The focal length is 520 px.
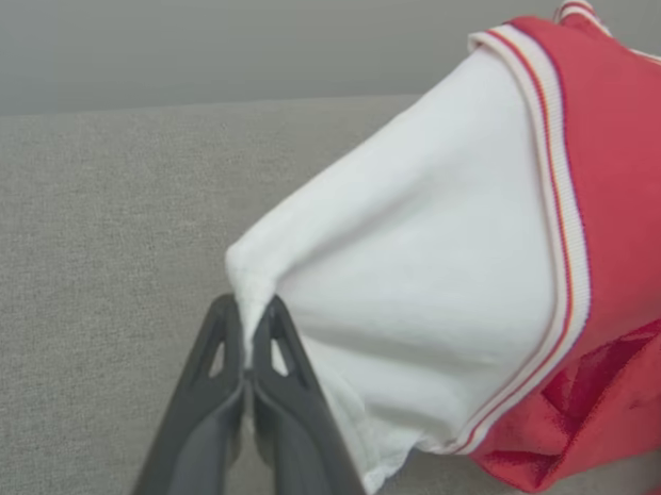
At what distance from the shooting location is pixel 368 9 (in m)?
0.64

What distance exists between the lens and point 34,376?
248 mm

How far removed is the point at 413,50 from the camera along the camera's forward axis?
0.71 metres

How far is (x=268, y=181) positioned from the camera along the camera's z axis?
37.7 centimetres

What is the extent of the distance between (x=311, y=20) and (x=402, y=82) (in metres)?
0.18

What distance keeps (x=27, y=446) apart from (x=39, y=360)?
0.05 meters

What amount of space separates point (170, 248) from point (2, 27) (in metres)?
0.40

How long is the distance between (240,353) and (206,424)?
0.02m

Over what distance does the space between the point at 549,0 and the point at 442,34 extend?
0.444 feet

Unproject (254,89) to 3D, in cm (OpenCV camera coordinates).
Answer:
(-10.0, -20.5, 67.8)

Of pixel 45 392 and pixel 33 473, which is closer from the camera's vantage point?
pixel 33 473

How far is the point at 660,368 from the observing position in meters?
0.25

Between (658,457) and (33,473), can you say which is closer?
(33,473)

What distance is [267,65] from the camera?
659 millimetres

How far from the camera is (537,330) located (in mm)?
147

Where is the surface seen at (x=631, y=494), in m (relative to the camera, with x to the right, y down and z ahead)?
(0.162, 0.135, 0.306)

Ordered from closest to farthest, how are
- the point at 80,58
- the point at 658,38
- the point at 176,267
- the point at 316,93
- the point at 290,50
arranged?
the point at 176,267 → the point at 80,58 → the point at 290,50 → the point at 316,93 → the point at 658,38

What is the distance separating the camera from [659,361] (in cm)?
24.6

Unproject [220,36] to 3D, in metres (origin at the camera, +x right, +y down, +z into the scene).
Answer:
(-0.129, -0.248, 0.608)

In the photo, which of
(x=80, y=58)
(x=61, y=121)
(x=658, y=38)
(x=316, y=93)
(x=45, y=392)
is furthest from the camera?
(x=658, y=38)

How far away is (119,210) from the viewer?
328mm

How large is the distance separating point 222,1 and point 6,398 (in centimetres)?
49.1
